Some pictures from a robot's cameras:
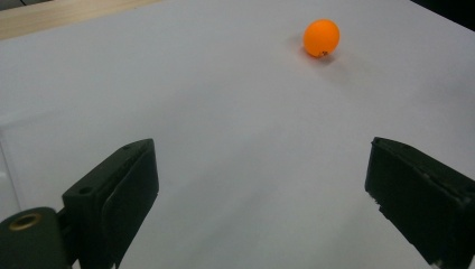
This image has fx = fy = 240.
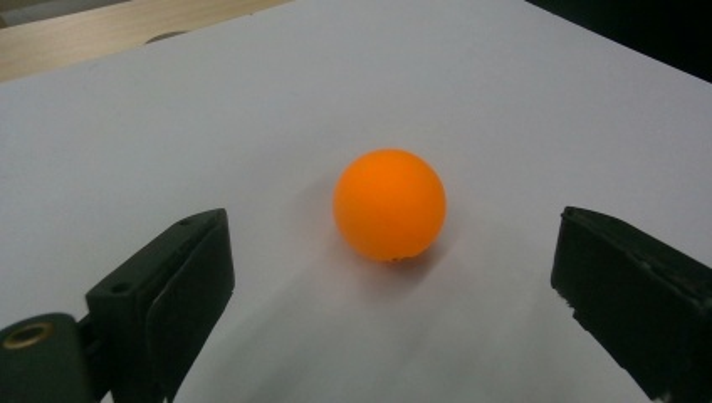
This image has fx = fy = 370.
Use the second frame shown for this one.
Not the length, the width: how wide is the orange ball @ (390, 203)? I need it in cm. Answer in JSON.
{"estimate_cm": 3.8}
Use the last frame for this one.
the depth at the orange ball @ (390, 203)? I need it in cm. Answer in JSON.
{"estimate_cm": 11.6}
